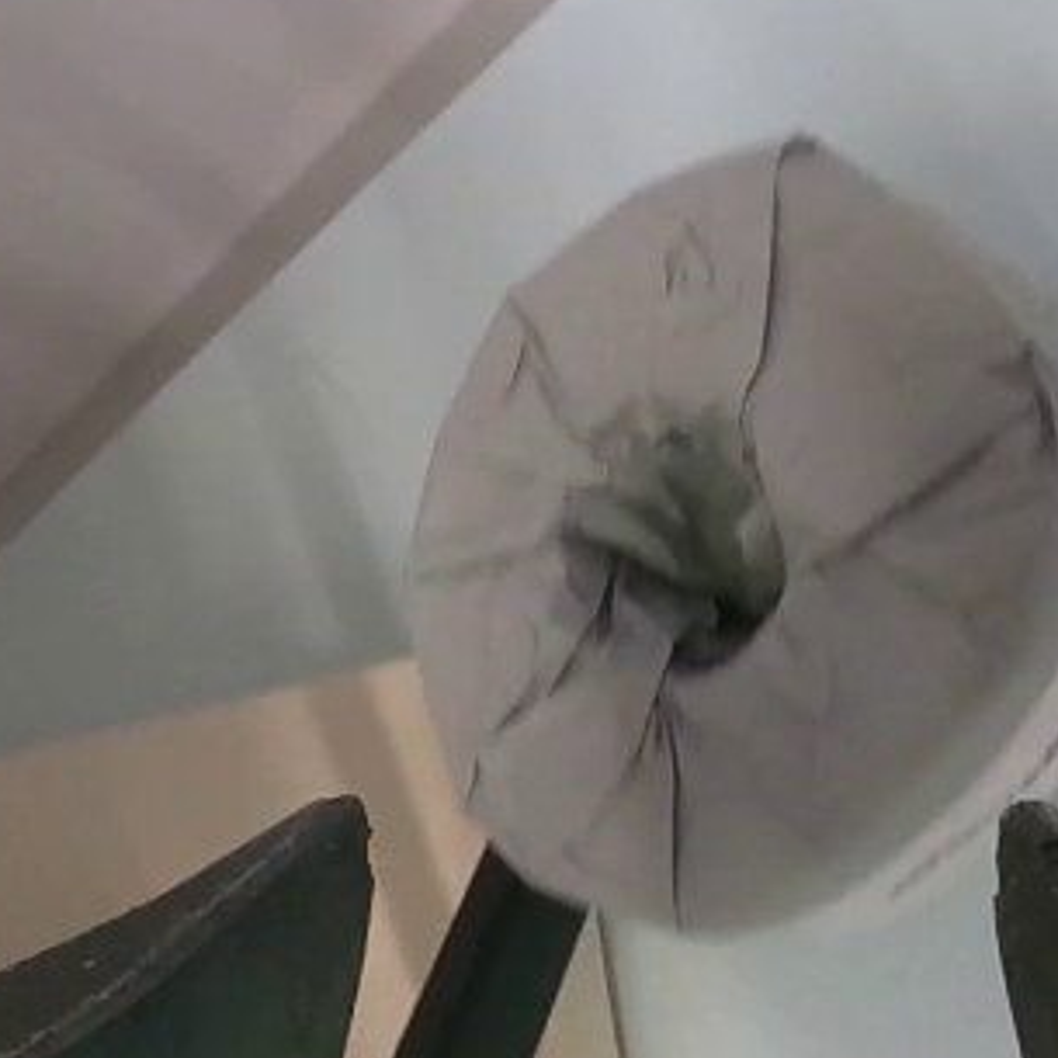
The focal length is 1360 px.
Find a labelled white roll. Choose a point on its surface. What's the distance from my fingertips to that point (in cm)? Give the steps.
Where the fingertips would meet: pixel (678, 832), depth ~ 14.9 cm
Labelled white roll: pixel (816, 549), depth ~ 17.8 cm
Forward = object depth - fingertip depth = 17.8 - 14.9 = 2.9 cm
Right of the fingertips ~ 1.8 cm
Down from the fingertips ~ -3.4 cm
Distance = sqrt(forward**2 + right**2 + down**2) = sqrt(2.9**2 + 1.8**2 + (-3.4)**2) = 4.8 cm
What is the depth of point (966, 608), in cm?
17.0
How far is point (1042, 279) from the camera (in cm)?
26.9
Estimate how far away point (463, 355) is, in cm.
35.5
